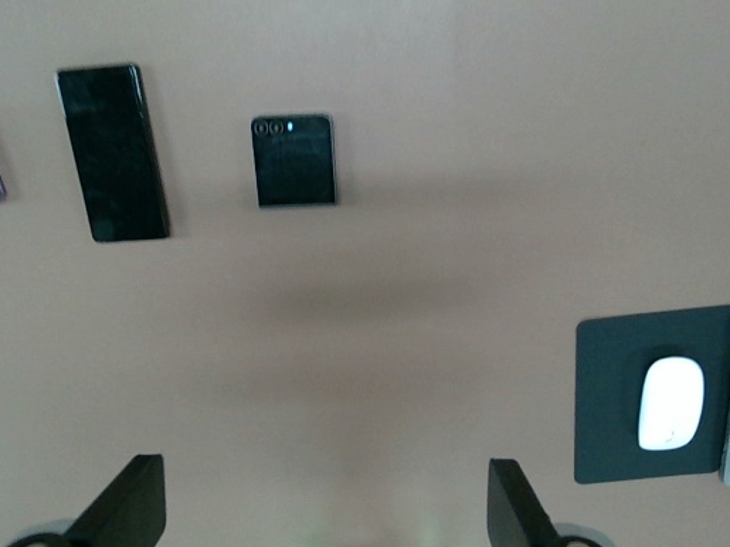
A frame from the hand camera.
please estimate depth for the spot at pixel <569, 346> 0.564 metres
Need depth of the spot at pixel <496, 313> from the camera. 0.552 metres
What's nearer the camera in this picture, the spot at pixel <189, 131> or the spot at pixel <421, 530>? the spot at pixel <189, 131>
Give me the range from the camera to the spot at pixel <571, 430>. 0.601 metres
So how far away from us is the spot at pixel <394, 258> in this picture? 0.532 metres
